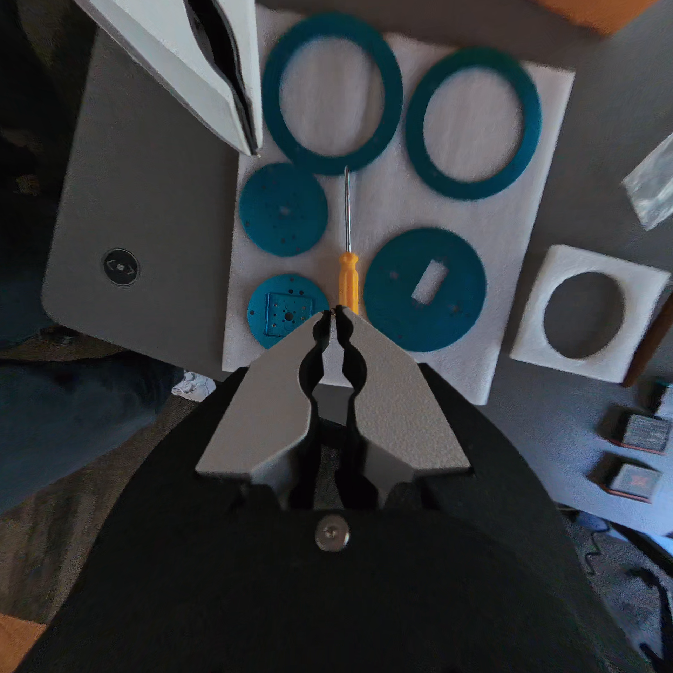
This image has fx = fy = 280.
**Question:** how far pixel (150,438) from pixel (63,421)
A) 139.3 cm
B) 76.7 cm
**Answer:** B

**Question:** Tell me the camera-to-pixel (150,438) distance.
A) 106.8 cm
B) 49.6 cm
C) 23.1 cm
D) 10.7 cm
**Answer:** A

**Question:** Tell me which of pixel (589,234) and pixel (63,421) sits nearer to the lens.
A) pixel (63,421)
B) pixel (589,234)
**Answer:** B

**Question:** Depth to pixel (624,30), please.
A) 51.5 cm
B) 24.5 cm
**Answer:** B

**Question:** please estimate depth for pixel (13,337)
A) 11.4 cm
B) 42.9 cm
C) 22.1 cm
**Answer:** B

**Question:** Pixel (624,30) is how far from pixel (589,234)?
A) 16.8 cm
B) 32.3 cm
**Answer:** A

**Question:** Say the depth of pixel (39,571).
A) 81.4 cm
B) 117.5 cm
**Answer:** B

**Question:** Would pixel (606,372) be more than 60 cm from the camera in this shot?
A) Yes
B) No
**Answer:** B

